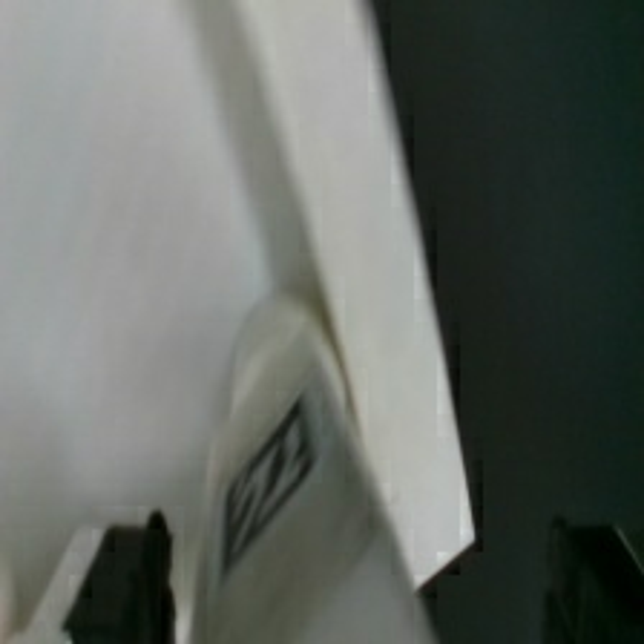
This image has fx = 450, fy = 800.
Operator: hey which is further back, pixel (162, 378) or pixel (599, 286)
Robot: I think pixel (599, 286).
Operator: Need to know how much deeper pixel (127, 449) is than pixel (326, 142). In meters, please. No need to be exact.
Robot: Close to 0.03 m.
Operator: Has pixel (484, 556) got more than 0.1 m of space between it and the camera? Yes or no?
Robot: Yes
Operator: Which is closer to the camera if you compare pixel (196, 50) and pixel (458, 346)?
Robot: Pixel (196, 50) is nearer.
